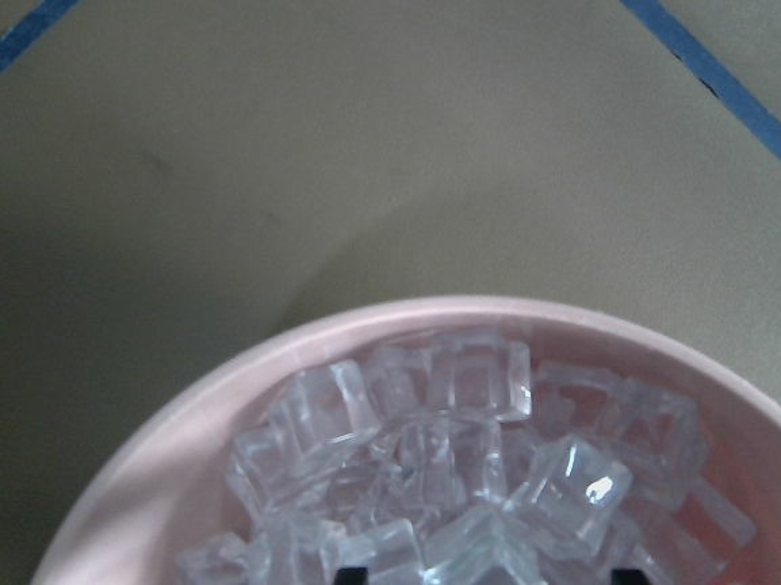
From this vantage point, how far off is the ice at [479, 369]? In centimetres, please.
16.7 cm.
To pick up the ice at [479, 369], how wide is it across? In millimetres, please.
About 28 mm across.
